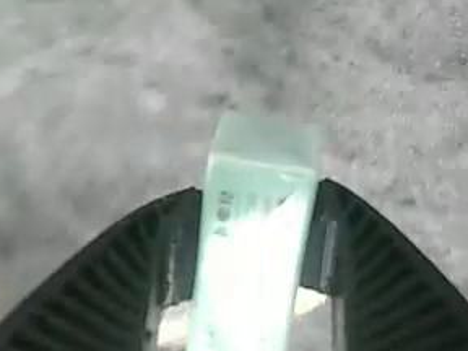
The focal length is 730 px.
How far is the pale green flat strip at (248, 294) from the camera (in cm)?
12.0
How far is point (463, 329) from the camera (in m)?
0.09
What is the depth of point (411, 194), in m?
0.19
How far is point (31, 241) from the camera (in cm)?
19.6
